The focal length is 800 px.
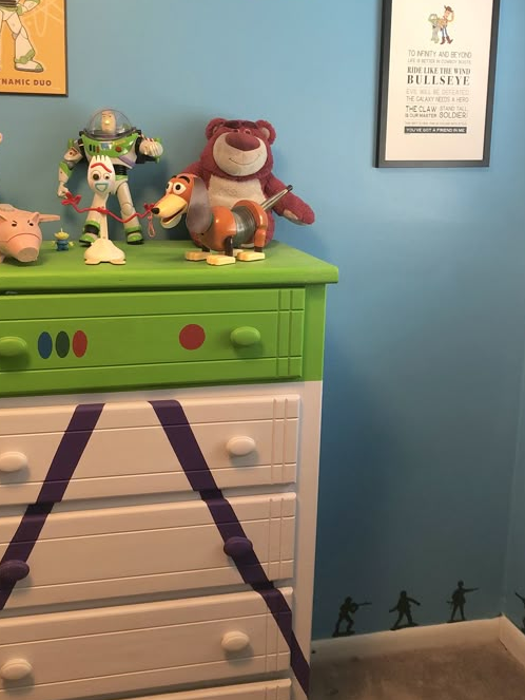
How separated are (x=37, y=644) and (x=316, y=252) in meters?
1.08

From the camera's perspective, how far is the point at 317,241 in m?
1.99

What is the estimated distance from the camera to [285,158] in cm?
192

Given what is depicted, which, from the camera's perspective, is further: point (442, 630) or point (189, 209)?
point (442, 630)

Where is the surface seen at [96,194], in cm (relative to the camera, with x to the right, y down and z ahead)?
(-35, -33, 167)

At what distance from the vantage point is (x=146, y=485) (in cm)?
155

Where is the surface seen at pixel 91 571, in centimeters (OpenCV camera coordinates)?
(-33, 42, 156)

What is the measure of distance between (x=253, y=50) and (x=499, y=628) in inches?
68.5

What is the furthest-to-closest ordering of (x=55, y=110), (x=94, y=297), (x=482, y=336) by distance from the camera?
1. (x=482, y=336)
2. (x=55, y=110)
3. (x=94, y=297)

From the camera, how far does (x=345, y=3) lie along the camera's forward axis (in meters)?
1.87

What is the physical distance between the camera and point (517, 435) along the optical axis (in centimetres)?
228

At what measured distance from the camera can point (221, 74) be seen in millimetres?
1830

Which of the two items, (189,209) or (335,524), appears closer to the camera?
(189,209)

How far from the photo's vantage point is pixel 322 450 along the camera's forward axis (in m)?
2.13

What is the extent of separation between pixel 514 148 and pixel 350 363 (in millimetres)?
706

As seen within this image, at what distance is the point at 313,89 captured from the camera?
1897 millimetres

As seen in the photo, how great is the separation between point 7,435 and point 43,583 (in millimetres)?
301

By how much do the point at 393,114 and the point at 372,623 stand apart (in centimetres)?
137

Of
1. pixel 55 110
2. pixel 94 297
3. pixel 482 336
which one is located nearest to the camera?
pixel 94 297

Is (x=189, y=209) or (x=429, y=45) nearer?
(x=189, y=209)

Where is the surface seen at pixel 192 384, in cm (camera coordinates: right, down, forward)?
(-14, 7, 155)

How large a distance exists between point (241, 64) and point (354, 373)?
824 mm

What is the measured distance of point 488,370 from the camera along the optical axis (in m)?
2.21
